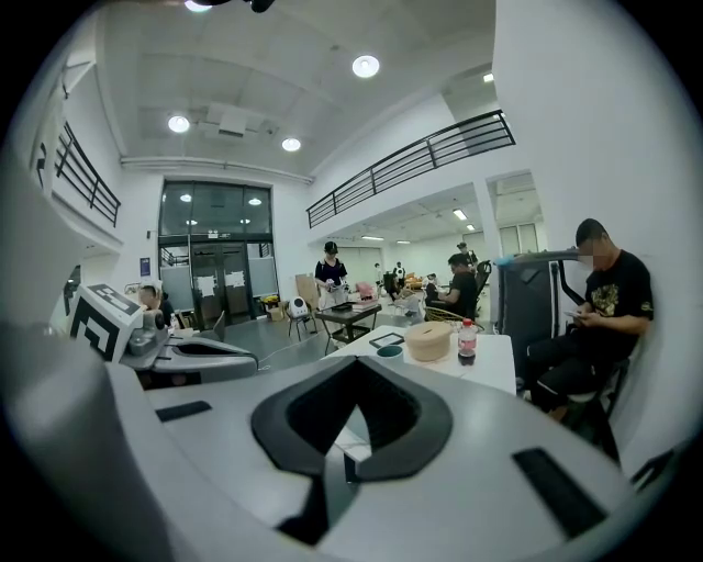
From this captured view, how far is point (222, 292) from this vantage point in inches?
161.30

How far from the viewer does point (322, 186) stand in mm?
5255

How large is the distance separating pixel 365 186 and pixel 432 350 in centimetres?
418.3

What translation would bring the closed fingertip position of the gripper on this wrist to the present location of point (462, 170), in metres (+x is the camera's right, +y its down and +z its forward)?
(1.840, -1.894, 2.148)

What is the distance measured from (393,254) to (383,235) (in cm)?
108.3

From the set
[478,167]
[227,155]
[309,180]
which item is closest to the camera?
[478,167]

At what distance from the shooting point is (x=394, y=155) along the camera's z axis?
3236mm

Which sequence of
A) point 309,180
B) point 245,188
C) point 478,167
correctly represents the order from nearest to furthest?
point 478,167, point 245,188, point 309,180

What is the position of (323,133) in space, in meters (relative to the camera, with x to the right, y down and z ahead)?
(-1.001, -4.535, 4.175)

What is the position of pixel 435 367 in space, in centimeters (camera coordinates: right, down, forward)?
(28.1, 31.3, 51.1)

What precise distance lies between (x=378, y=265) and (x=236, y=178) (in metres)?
5.768

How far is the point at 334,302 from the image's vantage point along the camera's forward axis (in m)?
2.389

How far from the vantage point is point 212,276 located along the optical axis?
12.928 ft

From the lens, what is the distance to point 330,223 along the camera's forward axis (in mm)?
4953

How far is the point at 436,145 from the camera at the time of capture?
8.510 feet

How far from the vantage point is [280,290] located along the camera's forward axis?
199.64 inches

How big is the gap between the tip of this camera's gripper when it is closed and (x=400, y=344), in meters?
0.718

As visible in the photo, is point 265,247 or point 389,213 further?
point 265,247

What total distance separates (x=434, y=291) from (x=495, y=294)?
1199mm

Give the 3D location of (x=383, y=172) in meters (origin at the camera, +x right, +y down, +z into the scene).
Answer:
(0.677, -2.526, 3.561)

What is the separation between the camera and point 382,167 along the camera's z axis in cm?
355.2

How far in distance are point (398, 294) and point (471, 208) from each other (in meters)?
3.103

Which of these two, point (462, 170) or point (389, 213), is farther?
point (389, 213)

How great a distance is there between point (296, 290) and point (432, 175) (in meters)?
4.995

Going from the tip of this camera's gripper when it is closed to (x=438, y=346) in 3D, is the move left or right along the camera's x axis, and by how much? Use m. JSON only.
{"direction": "right", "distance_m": 0.313}

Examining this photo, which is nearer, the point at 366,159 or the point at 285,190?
the point at 366,159

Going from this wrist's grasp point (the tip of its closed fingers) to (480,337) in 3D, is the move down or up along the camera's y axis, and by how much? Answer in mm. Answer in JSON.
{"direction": "down", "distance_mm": 214}
